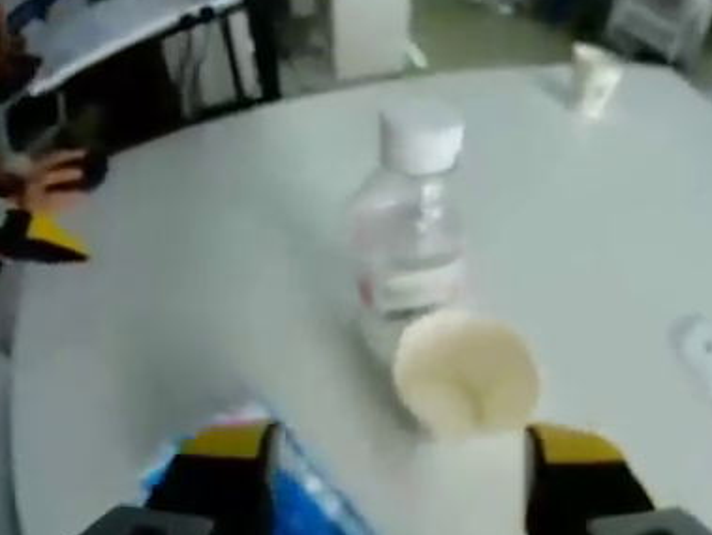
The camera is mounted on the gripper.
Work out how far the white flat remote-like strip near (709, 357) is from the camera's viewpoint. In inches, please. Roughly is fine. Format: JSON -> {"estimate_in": 10}
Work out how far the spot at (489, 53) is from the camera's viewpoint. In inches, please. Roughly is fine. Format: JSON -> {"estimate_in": 84}
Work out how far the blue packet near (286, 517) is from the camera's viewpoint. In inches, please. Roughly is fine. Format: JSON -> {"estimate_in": 8}
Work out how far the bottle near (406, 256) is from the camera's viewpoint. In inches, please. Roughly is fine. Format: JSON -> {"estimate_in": 7}
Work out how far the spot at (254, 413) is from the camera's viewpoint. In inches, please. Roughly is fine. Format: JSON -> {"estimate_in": 10}
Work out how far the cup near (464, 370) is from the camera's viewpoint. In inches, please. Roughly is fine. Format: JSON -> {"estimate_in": 8}
